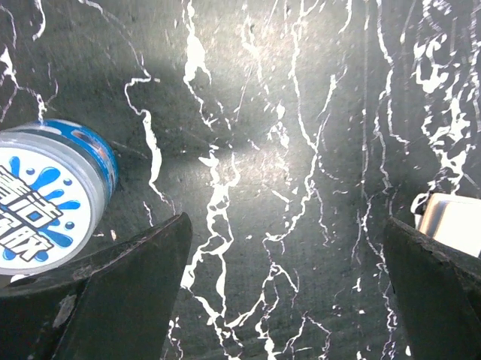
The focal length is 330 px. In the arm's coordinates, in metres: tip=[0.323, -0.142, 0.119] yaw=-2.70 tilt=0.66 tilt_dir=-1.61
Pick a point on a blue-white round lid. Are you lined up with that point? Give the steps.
Blue-white round lid: pixel (33, 200)
Going straight down, the gripper lands at: (240, 167)
Error right in the picture ≈ -0.106 m
Error up in the picture ≈ 0.012 m, ignoring height (the point only appears below the landing spot because of the viewpoint)
Picture right, in the arm's axes = (cos(yaw), sin(yaw)) = (cos(-2.70), sin(-2.70)) = (-0.904, -0.427)
Picture up, in the arm's axes = (-sin(yaw), cos(yaw)) = (0.427, -0.904)
Move = error right × picture right + error up × picture up = -0.106 × (-0.904, -0.427) + 0.012 × (0.427, -0.904) = (0.101, 0.034) m
Target = tip + move = (0.323, -0.142) + (0.101, 0.034) = (0.424, -0.108) m
Distance to move = √(0.101² + 0.034²) = 0.107 m
Lined up (within 0.02 m)? 0.107 ≥ 0.02, so no
